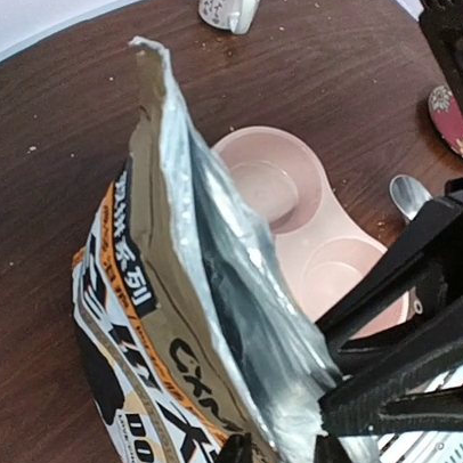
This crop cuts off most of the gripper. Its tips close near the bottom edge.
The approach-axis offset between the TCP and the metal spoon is 40.3 centimetres.
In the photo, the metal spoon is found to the right of the gripper.
